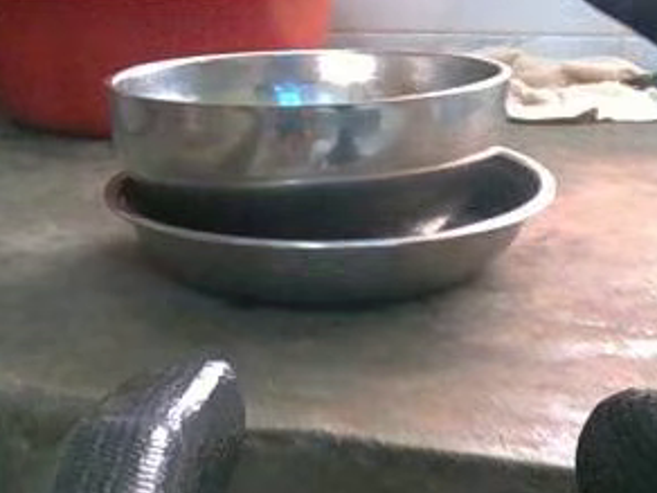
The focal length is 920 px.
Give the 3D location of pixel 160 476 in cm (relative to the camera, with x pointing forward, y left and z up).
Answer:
(7.1, 1.3, -1.8)

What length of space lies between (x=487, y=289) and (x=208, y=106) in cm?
11.4

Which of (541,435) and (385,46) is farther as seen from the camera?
(385,46)

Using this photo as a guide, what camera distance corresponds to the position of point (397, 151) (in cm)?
29.0

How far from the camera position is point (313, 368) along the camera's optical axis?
0.865 ft

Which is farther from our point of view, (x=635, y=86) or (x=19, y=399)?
(x=635, y=86)

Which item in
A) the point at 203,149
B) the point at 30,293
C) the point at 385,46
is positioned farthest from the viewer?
the point at 385,46

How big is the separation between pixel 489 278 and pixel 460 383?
0.083m

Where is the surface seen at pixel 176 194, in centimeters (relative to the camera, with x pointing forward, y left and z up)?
(30.4, 5.0, 1.7)

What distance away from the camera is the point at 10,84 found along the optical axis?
22.63 inches

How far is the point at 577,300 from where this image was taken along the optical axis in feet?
1.007

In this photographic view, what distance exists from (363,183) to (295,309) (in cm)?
4.8

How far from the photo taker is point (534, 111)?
60.5 centimetres

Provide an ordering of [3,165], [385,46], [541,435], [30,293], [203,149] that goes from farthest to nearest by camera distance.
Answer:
[385,46], [3,165], [30,293], [203,149], [541,435]

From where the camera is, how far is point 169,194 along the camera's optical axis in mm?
306

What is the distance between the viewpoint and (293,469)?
233mm

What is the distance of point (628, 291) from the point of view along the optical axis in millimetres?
313

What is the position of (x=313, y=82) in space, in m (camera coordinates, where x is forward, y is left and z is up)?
(0.389, 0.006, 0.069)

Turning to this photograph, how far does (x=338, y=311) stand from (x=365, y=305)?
1.0 cm

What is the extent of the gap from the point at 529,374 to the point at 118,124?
0.163 m

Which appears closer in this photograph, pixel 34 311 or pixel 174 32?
pixel 34 311

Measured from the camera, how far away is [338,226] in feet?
0.974

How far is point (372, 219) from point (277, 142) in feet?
0.136
